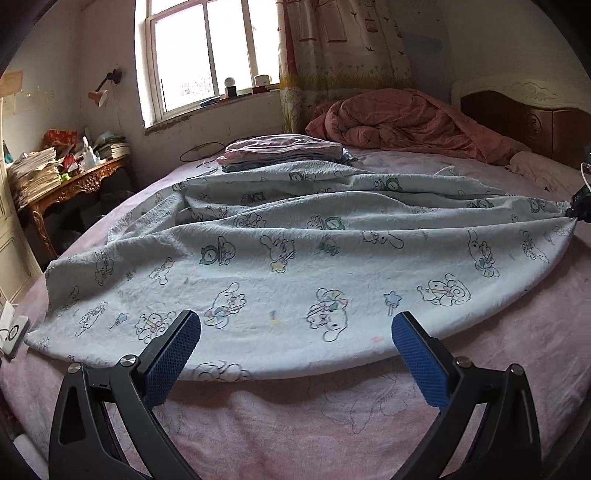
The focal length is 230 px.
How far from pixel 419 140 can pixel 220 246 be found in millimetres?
944

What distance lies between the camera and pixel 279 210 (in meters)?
0.333

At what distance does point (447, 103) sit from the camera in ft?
3.683

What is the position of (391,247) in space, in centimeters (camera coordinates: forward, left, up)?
(23.0, -10.5, -0.2)

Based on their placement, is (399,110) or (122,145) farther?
(122,145)

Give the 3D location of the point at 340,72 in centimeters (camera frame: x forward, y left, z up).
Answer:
(104.5, -27.6, 104.4)

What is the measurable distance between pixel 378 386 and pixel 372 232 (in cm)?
17.3

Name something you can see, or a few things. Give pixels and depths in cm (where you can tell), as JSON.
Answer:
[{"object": "cluttered wooden side table", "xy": [74, 181]}, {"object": "crumpled salmon quilt", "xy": [406, 126], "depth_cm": 83.9}]

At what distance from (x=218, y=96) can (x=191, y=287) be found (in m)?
1.449

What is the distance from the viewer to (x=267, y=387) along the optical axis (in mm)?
126

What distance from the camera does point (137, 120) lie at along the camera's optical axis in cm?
108.7

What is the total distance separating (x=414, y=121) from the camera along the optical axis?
0.818 meters

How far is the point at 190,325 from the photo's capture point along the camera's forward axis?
98 mm

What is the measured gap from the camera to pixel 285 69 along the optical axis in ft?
3.101

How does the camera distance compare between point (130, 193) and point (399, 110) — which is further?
point (130, 193)

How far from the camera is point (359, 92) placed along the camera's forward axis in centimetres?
110.4

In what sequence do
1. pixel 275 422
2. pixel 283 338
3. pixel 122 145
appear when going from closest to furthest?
pixel 275 422
pixel 283 338
pixel 122 145

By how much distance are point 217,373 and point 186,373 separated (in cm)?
2.4
